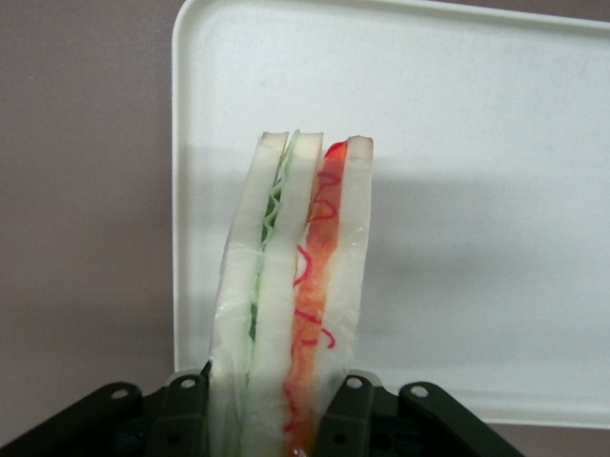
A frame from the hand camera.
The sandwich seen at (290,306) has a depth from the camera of 12.2 cm.
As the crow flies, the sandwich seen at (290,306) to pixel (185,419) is 4.5 cm.
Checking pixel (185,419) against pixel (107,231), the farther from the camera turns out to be pixel (107,231).
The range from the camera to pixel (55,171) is 22.3 cm.
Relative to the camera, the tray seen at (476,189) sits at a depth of 23.3 cm.
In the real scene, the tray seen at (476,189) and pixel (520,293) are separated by 8.4 cm, point to point.
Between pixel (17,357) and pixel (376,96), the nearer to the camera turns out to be pixel (376,96).
